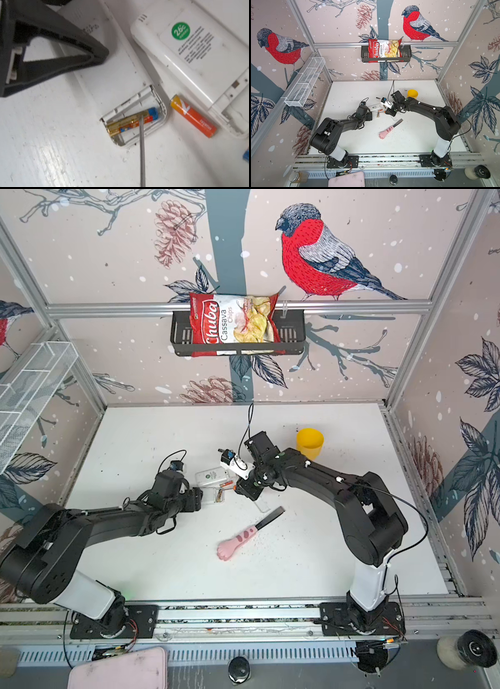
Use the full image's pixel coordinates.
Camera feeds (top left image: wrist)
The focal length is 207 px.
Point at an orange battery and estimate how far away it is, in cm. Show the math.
Position in the image: (193, 116)
Endpoints: (172, 98), (214, 134)
Size in pixels = √((214 − 172)² + (134 − 98)²) = 55 px
Real size ≈ 4.2 cm
Depth = focal length × real size ÷ size in pixels = 207 × 4.2 ÷ 55 = 15.8 cm
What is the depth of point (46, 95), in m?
0.19
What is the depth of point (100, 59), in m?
0.17
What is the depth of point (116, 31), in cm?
17.8
